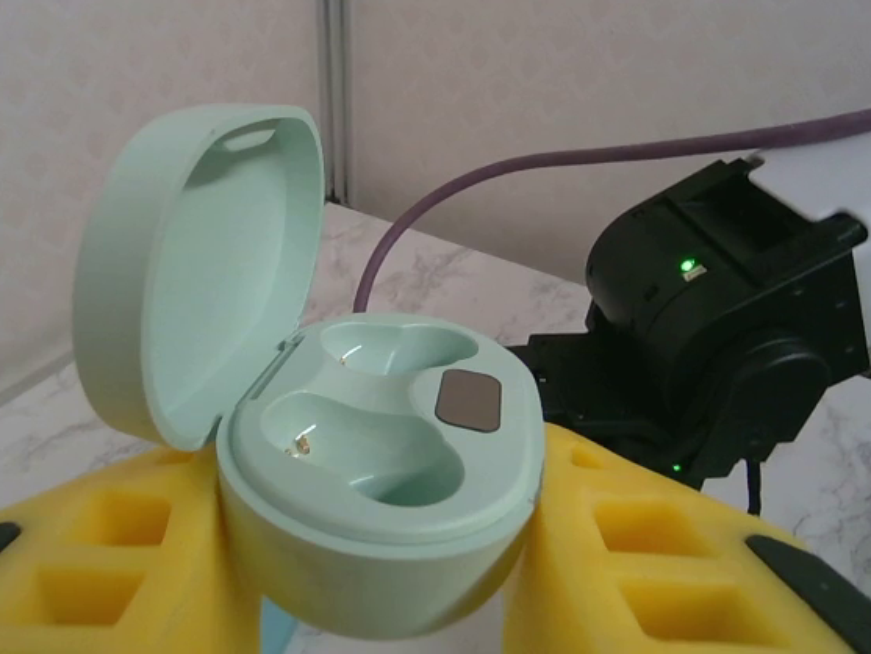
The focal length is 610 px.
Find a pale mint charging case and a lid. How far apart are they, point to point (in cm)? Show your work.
Pale mint charging case: at (380, 438), depth ~ 8.1 cm
Lid: at (199, 246), depth ~ 9.3 cm
Gap in the image plane ~ 3.8 cm
Depth gap = 9.3 - 8.1 = 1.2 cm
Straight-line distance = sqrt(gap in the image plane**2 + depth gap**2) = sqrt(3.8**2 + 1.2**2) = 4.0 cm
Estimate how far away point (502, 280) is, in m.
0.753
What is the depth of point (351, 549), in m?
0.063
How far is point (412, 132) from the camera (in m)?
0.864
